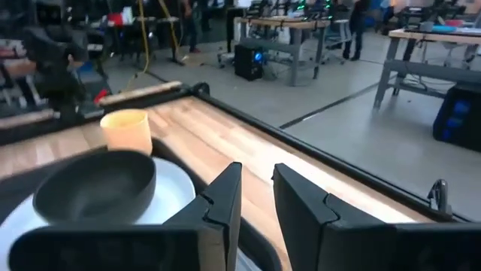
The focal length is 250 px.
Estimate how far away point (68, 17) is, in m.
0.489
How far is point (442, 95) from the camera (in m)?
2.715
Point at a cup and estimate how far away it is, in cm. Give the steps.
Position in the image: (126, 130)
Opposite edges: (103, 132), (150, 132)
Apparent size = 150 - 103 = 47 px
True size ≈ 8.4 cm
Depth = focal length * true size / apparent size = 250 * 8.4 / 47 = 44.7 cm
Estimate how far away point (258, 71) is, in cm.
394.8
